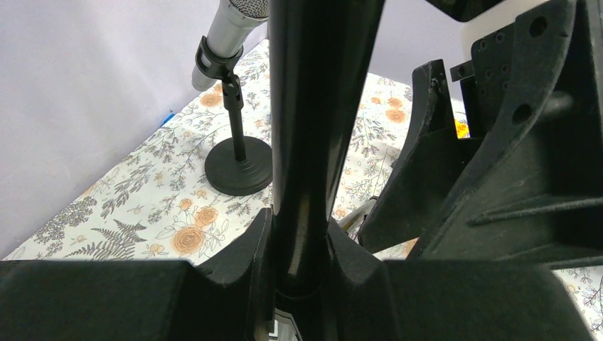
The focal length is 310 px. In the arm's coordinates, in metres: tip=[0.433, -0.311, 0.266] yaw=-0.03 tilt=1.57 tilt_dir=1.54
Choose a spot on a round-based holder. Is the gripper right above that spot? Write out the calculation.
Round-based holder: pixel (238, 174)
Where the gripper would land: (288, 333)
Error right in the picture ≈ -0.081 m
Error up in the picture ≈ 0.211 m
Picture right, in the arm's axes = (cos(yaw), sin(yaw)) = (cos(-0.03), sin(-0.03)) = (1.000, -0.030)
Picture up, in the arm's axes = (-sin(yaw), cos(yaw)) = (0.030, 1.000)
Move = error right * picture right + error up * picture up = -0.081 * (1.000, -0.030) + 0.211 * (0.030, 1.000) = (-0.075, 0.213) m
New position = tip + move = (0.433, -0.311) + (-0.075, 0.213) = (0.358, -0.098) m
Length of the move = sqrt((-0.075)^2 + 0.213^2) = 0.226 m
Lined up (within 0.02 m)? 0.226 >= 0.02, so no
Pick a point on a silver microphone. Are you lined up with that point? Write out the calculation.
Silver microphone: pixel (227, 35)
Where the gripper would land: (288, 333)
Error right in the picture ≈ -0.066 m
Error up in the picture ≈ 0.195 m
Picture right, in the arm's axes = (cos(yaw), sin(yaw)) = (cos(-0.03), sin(-0.03)) = (1.000, -0.030)
Picture up, in the arm's axes = (-sin(yaw), cos(yaw)) = (0.030, 1.000)
Move = error right * picture right + error up * picture up = -0.066 * (1.000, -0.030) + 0.195 * (0.030, 1.000) = (-0.060, 0.197) m
New position = tip + move = (0.433, -0.311) + (-0.060, 0.197) = (0.373, -0.114) m
Length of the move = sqrt((-0.060)^2 + 0.197^2) = 0.206 m
Lined up (within 0.02 m)? 0.206 >= 0.02, so no
